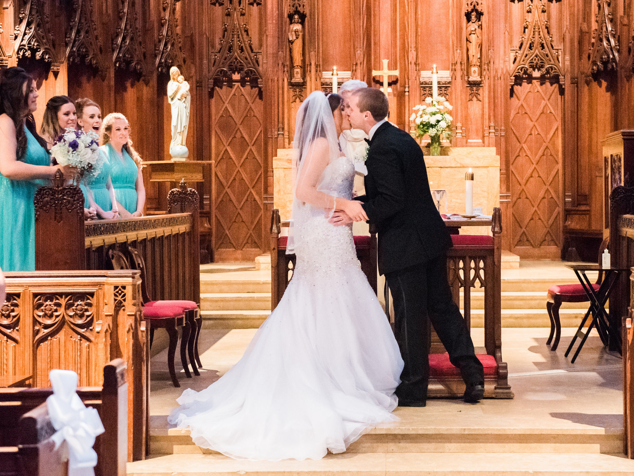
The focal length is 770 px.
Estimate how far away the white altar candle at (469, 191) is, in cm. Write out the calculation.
Edge pixels: (469, 168), (469, 215)
Physical size: about 35.1 cm
Size in pixels = 215 - 168 = 47 px
Distance = focal length * physical size / size in pixels = 770 * 35.1 / 47 = 575.0 cm
